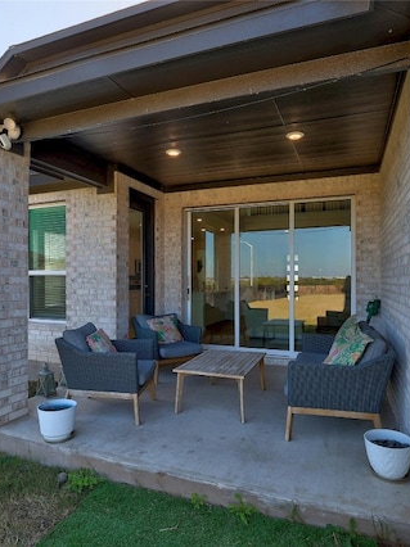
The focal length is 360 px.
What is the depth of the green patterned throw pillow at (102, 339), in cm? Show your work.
Opposite edges: (97, 328), (114, 353)
Physical size ~ 33.6 cm
Apparent size = sqrt((114 - 97)**2 + (353 - 328)**2) = 30 px
Distance from the camera = focal length * physical size / apparent size = 360 * 33.6 / 30 = 403.2 cm
